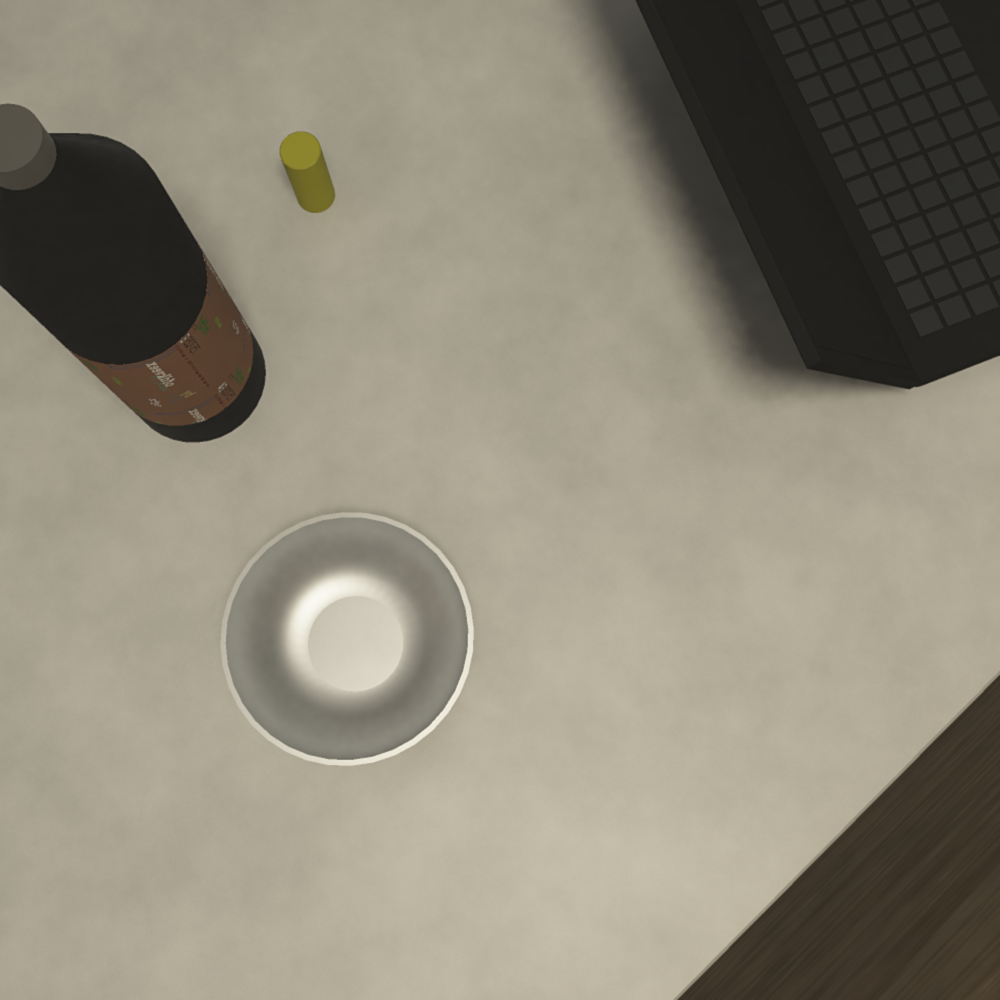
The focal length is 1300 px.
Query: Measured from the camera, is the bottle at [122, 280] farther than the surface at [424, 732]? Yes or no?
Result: no
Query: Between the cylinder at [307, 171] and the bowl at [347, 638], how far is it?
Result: 28.5 centimeters
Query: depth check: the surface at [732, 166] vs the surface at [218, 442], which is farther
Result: the surface at [218, 442]
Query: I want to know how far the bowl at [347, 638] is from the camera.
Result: 78.2 centimeters
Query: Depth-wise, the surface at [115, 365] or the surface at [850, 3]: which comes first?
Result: the surface at [115, 365]
